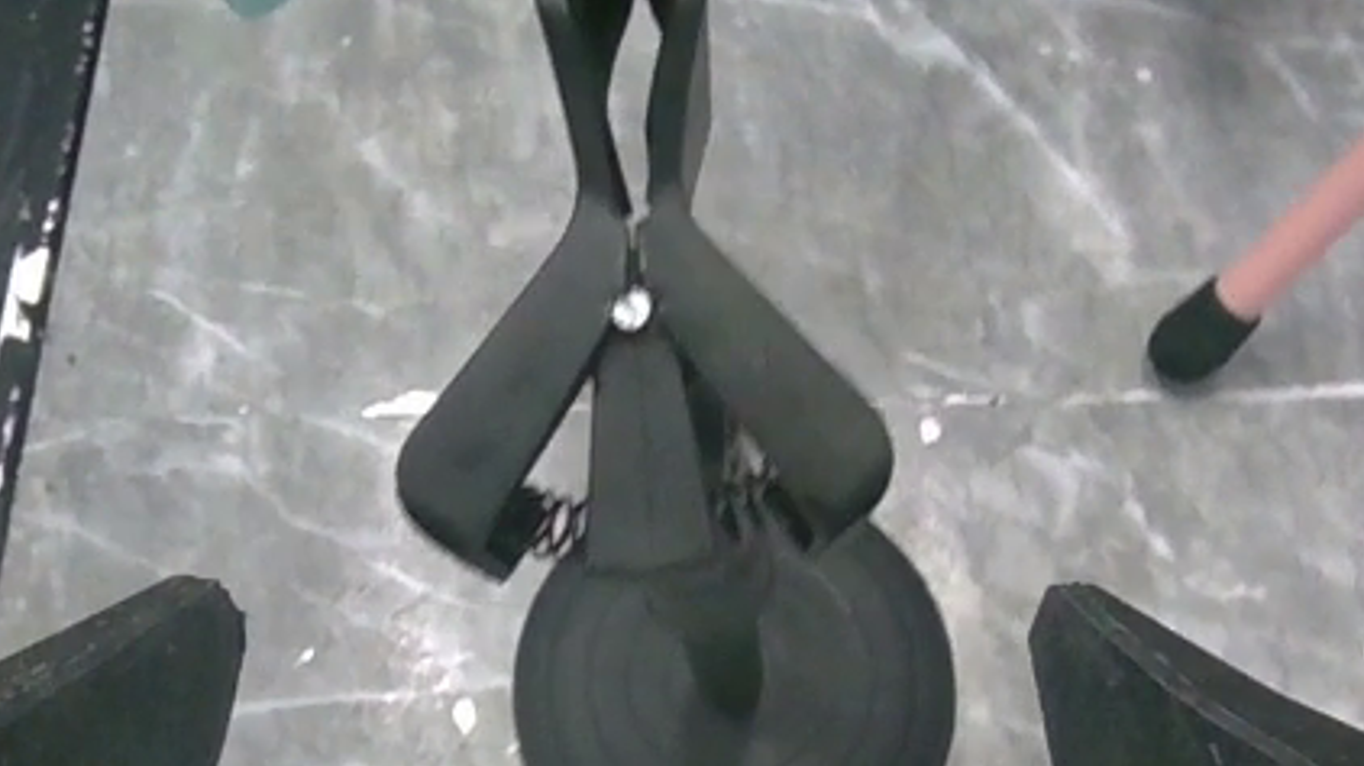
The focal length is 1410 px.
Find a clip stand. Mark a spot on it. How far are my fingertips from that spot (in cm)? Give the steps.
Where the fingertips would meet: pixel (623, 619), depth: about 14.9 cm
Clip stand: pixel (667, 386), depth: about 14.6 cm
Forward = object depth - fingertip depth = 14.6 - 14.9 = -0.3 cm
Right of the fingertips: about 0.5 cm
Down from the fingertips: about -2.5 cm
Total distance = sqrt(forward^2 + right^2 + down^2) = sqrt((-0.3)^2 + 0.5^2 + (-2.5)^2) = 2.6 cm
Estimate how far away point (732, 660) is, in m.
0.333
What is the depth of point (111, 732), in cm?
12.0
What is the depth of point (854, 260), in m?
0.394
